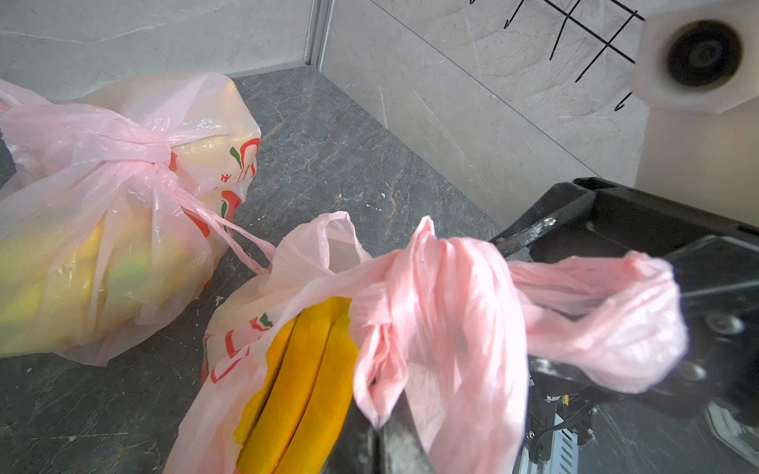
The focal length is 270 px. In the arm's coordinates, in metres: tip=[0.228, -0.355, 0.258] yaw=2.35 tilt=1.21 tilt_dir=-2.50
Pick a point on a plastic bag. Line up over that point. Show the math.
Plastic bag: at (135, 163)
Where the gripper would land: (294, 438)
Error right in the image ≈ -0.173 m
Error up in the image ≈ 0.150 m
Image right, in the arm's axes = (cos(yaw), sin(yaw)) = (cos(2.35), sin(2.35)) = (-0.703, 0.711)
Image up, in the arm's axes = (-sin(yaw), cos(yaw)) = (-0.711, -0.703)
Move = error right × image right + error up × image up = -0.173 × (-0.703, 0.711) + 0.150 × (-0.711, -0.703) = (0.015, -0.228) m
New position = tip + move = (0.228, -0.355) + (0.015, -0.228) = (0.243, -0.583) m
Distance to move = √(0.015² + (-0.228)²) = 0.228 m
Lined up to begin with (within 0.02 m)? 0.228 ≥ 0.02, so no
